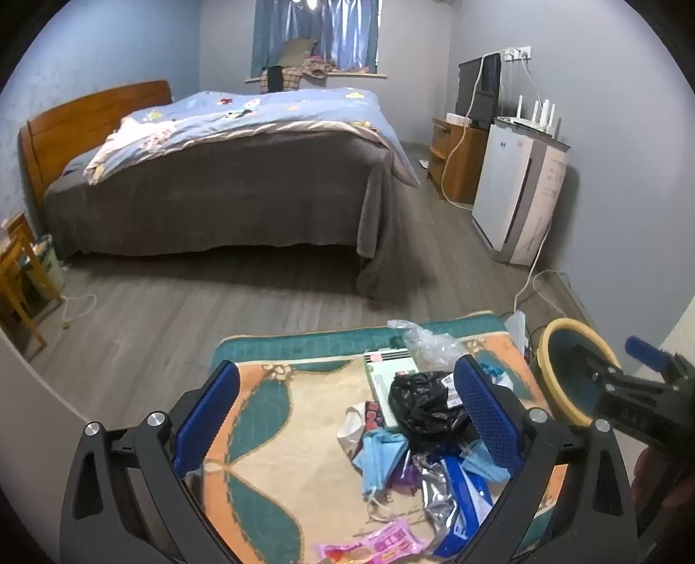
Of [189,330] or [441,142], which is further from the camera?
[441,142]

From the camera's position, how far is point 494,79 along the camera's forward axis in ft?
3.052

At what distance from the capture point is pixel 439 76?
2.188 m

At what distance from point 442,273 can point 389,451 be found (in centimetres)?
80.1

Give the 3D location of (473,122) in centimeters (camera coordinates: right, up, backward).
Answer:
(76.3, 100.4, -127.8)

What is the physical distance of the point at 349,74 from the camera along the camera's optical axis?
2292mm

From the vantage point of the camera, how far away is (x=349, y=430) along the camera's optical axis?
0.299 m

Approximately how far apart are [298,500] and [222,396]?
25.8cm

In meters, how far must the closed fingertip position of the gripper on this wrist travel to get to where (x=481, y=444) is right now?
0.242

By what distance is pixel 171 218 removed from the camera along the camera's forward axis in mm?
786

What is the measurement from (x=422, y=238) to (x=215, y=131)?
0.936 meters

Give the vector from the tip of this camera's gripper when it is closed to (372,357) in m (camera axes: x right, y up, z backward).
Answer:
(0.035, -0.068, -0.247)

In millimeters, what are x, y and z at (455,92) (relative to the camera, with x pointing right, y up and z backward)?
(1143, 2084, -2139)

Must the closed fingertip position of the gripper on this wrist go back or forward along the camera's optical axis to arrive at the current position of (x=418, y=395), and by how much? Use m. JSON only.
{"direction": "forward", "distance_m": 0.175}

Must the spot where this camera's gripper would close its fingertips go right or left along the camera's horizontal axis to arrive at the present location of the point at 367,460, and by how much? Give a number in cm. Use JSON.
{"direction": "right", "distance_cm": 2.2}

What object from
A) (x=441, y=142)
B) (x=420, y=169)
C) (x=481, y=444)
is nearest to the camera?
(x=481, y=444)

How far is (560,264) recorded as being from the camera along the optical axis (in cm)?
88.3

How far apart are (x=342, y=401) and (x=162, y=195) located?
2.931ft

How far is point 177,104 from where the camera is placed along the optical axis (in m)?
1.497

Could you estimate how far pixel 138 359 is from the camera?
1.971 feet

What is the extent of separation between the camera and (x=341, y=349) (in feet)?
1.343

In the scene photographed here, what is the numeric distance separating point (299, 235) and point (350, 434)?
2.035 ft

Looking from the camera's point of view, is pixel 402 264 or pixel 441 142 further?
pixel 441 142

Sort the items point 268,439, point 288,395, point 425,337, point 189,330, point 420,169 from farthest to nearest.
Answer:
point 420,169 > point 189,330 > point 425,337 > point 288,395 > point 268,439

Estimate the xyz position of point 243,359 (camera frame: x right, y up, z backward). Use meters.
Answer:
(-0.163, -0.114, -0.382)

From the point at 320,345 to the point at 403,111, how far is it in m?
3.064
